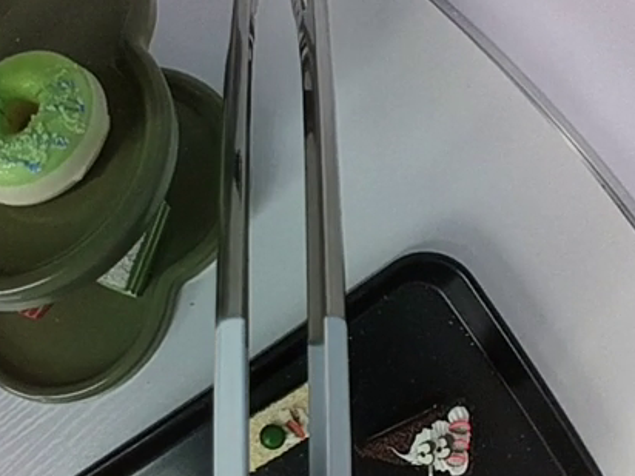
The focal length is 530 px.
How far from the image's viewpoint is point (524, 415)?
332 millimetres

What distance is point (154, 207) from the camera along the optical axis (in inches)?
8.06

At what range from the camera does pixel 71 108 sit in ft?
0.606

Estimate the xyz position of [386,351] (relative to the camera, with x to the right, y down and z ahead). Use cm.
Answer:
(4.5, 7.3, 33.5)

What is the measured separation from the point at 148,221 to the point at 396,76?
9.98 inches

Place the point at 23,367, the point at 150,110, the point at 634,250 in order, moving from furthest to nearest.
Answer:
the point at 634,250 > the point at 23,367 > the point at 150,110

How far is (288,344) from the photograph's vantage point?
12.13 inches

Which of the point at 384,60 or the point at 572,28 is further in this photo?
the point at 384,60

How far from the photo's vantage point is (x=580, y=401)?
0.337 metres

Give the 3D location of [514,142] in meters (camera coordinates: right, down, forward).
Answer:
(0.150, -0.074, 0.383)

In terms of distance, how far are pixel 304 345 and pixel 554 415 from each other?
0.563ft

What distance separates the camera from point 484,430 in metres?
0.328

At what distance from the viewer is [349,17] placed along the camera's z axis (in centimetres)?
40.0

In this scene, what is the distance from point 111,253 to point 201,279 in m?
0.147

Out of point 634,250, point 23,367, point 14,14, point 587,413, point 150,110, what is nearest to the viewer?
point 150,110

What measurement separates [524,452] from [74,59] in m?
0.363

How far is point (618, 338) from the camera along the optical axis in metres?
0.352

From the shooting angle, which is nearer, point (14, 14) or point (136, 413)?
point (14, 14)

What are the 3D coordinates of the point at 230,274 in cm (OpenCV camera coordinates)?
(-1.4, 0.6, 8.2)

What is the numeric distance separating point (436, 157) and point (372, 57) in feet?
0.306

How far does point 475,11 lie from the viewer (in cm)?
39.1

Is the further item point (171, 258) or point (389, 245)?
point (389, 245)

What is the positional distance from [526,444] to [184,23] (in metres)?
0.402
